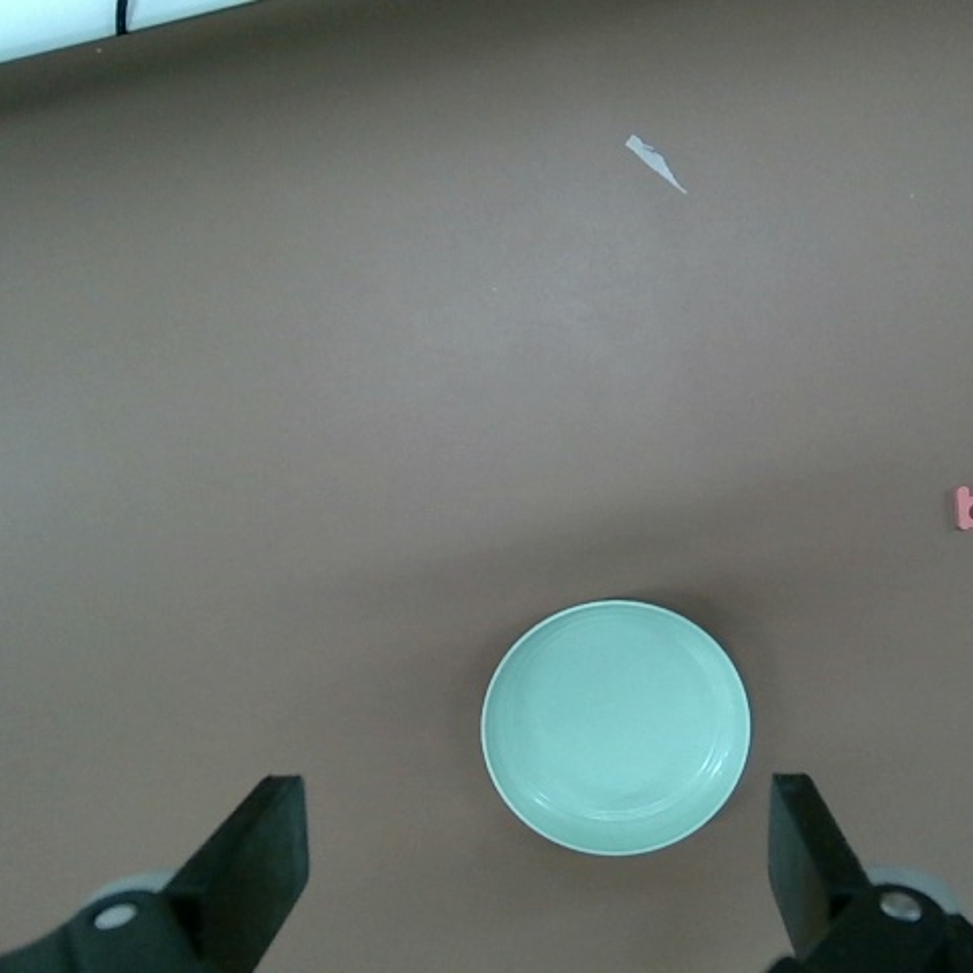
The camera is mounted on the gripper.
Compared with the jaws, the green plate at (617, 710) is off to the right.
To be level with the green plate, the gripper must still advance 16.5 inches.
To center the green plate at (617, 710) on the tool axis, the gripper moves 1.2 inches right and 5.4 inches down.
